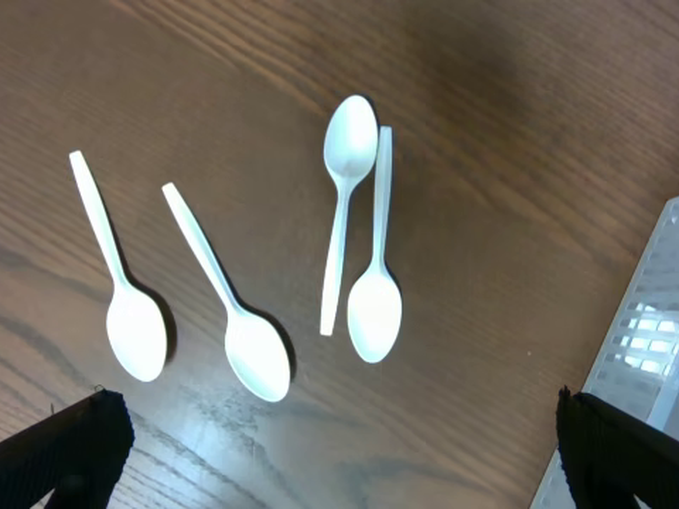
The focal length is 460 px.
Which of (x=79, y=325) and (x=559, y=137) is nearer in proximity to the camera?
(x=79, y=325)

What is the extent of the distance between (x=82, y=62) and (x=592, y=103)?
0.380m

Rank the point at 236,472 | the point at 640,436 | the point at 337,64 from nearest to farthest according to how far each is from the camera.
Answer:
the point at 640,436 < the point at 236,472 < the point at 337,64

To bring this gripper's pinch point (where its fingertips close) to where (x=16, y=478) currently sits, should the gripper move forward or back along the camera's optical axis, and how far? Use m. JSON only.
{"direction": "back", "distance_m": 0.031}

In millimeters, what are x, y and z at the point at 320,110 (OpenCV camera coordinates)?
(-14, -105, 337)

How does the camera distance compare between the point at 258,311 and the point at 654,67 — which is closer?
the point at 258,311

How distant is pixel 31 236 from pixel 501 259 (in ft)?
1.096

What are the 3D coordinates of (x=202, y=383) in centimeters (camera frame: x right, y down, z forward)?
(-9.5, 9.0, 31.7)

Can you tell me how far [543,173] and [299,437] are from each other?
262mm

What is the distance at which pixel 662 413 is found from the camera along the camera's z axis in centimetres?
24.6

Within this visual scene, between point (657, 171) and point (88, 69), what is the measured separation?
0.431 m

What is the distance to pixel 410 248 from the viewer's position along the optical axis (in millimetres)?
333

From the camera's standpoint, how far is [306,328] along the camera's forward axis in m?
0.324

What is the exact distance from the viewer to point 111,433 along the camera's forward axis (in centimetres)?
9.0

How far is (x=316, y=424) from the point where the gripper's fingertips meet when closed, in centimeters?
24.1

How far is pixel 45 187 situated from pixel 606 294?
0.412 meters

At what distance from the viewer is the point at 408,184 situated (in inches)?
13.25

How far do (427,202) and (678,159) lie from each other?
20.0cm

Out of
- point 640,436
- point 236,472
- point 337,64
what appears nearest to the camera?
point 640,436

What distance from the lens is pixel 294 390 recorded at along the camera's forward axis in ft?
1.051

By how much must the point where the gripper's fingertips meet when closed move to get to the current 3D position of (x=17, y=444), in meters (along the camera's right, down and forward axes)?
(-0.047, -0.005, -0.027)

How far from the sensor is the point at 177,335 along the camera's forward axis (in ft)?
1.044

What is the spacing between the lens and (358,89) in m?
0.340

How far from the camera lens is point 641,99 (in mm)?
353

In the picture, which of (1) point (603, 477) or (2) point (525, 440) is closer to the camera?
(1) point (603, 477)

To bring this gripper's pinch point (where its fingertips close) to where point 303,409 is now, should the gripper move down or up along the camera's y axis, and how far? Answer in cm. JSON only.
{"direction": "down", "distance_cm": 7.4}

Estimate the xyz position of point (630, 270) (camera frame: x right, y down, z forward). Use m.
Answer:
(0.218, 0.012, 0.342)
